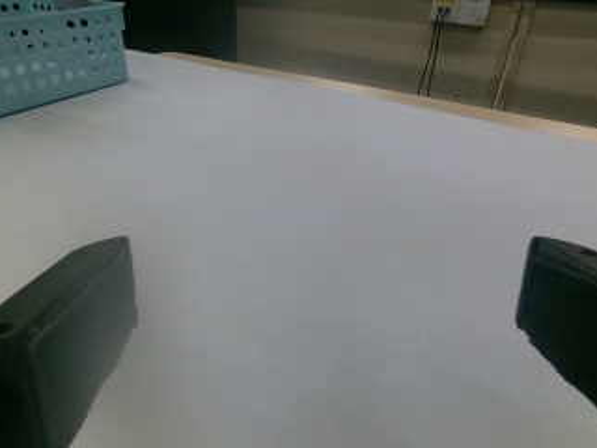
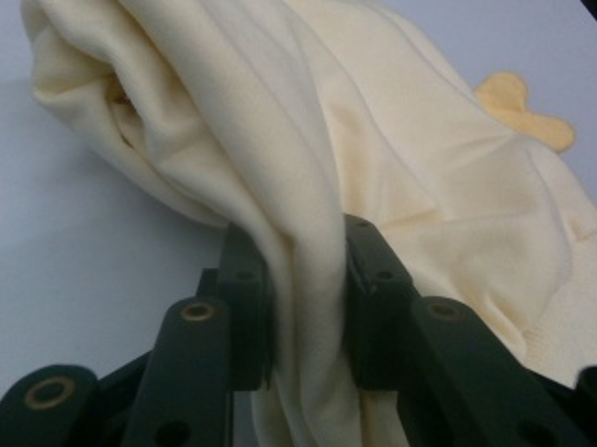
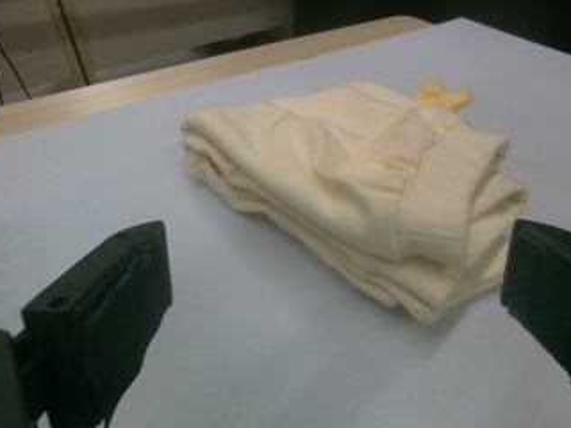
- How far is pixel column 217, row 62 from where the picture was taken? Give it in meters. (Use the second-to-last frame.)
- about 0.09 m
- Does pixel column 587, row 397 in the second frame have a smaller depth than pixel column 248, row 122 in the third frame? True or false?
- true
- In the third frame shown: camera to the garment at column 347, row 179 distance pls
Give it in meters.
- about 0.18 m
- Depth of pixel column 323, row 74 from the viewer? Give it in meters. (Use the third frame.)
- about 0.39 m
